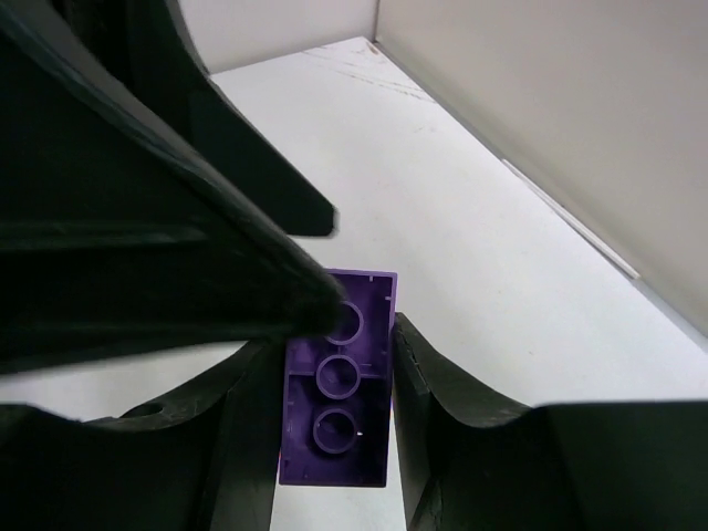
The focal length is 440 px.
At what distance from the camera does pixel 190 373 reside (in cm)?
43.1

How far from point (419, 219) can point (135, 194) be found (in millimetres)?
494

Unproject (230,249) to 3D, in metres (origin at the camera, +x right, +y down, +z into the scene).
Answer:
(-0.025, -0.004, 0.086)

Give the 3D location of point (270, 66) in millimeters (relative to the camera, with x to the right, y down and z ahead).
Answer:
(-149, -351, 755)

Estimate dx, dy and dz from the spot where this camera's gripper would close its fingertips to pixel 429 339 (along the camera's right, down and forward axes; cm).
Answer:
(8.2, 5.4, 30.7)

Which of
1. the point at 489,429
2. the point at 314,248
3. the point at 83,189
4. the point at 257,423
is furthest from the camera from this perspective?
the point at 314,248

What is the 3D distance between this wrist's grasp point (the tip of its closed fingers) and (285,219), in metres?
0.054

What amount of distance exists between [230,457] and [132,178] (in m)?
0.051

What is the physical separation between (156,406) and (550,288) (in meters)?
0.491

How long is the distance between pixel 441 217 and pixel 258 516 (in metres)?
0.494

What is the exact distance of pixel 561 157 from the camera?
1.842 feet

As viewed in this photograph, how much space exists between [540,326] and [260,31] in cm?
65.8

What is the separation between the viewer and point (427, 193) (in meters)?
0.580

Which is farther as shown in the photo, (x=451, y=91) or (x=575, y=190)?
(x=451, y=91)

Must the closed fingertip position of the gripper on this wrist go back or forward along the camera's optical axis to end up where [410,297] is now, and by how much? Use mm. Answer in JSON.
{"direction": "forward", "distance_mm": 337}

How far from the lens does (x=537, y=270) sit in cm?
50.9

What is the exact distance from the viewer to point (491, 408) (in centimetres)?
7.1

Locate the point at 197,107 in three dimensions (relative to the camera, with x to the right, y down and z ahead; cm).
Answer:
(-5.6, -5.7, 15.4)

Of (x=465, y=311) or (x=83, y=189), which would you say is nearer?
(x=83, y=189)

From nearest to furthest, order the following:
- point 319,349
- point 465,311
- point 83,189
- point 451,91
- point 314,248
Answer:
point 83,189
point 319,349
point 465,311
point 314,248
point 451,91

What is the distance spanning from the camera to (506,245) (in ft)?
1.741

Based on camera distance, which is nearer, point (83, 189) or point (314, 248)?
point (83, 189)

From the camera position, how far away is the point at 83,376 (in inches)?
16.82

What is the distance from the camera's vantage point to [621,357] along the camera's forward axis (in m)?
0.446

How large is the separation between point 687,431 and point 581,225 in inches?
23.19

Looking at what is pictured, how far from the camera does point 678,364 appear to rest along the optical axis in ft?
1.454

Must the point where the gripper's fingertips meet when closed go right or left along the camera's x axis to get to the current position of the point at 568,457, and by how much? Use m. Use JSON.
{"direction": "right", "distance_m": 0.020}
